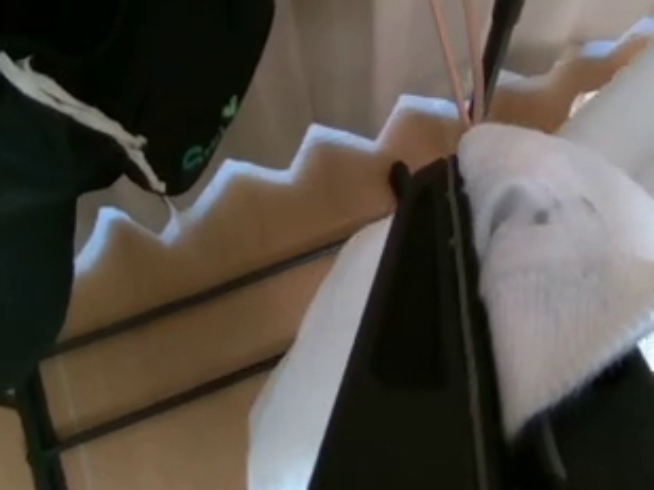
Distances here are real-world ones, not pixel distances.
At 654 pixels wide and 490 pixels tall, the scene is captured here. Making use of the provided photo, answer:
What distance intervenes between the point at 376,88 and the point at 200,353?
57.5 cm

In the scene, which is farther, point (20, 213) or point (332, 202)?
point (332, 202)

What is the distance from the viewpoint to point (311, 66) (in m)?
1.192

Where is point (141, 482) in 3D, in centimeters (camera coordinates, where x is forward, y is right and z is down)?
(125.2, -31.0, 40.1)

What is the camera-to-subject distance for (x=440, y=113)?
4.831 feet

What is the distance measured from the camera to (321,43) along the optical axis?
1.122 metres

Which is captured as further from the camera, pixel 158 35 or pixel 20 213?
pixel 158 35

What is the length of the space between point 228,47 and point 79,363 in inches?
33.93

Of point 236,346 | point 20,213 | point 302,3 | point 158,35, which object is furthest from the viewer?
point 236,346

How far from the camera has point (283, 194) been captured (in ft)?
4.681

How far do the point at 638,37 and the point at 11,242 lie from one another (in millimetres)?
1424

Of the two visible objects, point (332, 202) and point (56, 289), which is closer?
point (56, 289)

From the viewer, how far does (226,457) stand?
4.121ft

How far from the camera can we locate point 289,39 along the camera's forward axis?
1085mm

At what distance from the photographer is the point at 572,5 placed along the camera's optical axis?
122.5 centimetres

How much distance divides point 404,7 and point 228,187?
0.549 meters

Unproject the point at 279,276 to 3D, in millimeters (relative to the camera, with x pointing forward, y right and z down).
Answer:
(1363, -88, 58)

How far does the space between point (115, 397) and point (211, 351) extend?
179 mm

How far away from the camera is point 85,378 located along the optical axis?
1.317 meters

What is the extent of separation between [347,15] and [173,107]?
503mm

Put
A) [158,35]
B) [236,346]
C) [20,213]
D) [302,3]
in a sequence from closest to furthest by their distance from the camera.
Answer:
1. [20,213]
2. [158,35]
3. [302,3]
4. [236,346]

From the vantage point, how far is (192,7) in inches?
22.70

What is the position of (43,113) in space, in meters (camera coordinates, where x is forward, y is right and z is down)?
(0.437, -0.168, -0.080)
